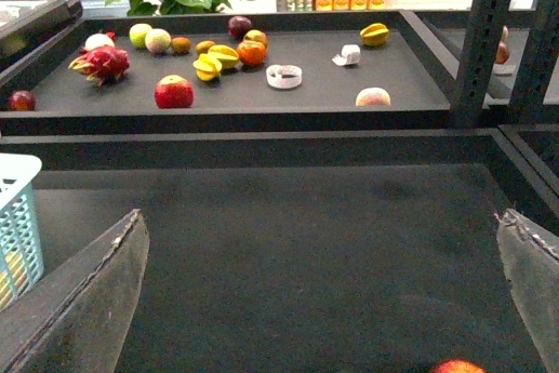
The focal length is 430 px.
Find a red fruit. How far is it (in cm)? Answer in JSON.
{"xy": [106, 62], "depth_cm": 119.7}
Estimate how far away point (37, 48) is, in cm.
130.9
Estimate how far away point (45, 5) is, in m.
1.441
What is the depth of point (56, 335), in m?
0.066
